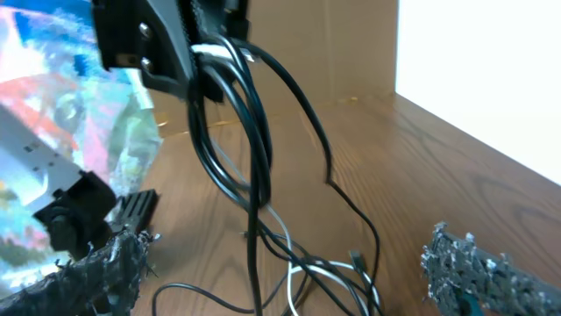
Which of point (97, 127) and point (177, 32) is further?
point (97, 127)

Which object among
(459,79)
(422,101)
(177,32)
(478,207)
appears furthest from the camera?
(422,101)

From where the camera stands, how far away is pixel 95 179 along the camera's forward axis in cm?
42.2

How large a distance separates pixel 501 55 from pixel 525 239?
1.156ft

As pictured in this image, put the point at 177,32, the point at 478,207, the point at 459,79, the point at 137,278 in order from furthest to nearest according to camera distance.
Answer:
the point at 459,79 > the point at 478,207 > the point at 177,32 > the point at 137,278

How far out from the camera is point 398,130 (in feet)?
2.410

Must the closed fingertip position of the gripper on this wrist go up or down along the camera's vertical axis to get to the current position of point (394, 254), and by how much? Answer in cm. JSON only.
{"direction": "down", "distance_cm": 10.7}

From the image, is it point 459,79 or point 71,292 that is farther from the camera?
point 459,79

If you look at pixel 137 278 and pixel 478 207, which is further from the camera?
pixel 478 207

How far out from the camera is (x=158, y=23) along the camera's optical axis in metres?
0.151

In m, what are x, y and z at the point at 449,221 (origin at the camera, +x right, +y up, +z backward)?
(0.271, -0.103, -0.447)

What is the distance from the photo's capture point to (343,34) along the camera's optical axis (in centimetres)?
87.1

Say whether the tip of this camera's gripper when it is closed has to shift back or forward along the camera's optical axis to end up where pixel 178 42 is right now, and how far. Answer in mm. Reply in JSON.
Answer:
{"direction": "forward", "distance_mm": 49}

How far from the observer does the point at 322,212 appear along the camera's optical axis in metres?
0.512

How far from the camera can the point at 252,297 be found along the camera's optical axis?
0.388m

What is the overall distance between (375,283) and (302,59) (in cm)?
70.1

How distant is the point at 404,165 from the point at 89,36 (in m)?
0.900

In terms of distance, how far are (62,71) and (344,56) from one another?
848mm

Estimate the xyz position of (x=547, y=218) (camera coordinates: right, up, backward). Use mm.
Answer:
(403, -92, -422)

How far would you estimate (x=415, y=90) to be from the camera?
0.855 m

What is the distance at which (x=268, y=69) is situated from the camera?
0.891m

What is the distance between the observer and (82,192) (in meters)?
0.398

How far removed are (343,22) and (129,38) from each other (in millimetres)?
799

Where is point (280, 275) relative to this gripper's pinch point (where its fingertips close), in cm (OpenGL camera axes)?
(0.3, -13.7, -31.7)

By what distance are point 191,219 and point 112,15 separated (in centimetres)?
43.8

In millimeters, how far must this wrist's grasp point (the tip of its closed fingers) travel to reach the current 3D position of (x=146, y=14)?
149

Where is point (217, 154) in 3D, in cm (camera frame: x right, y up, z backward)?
(-16.4, 0.6, -78.0)
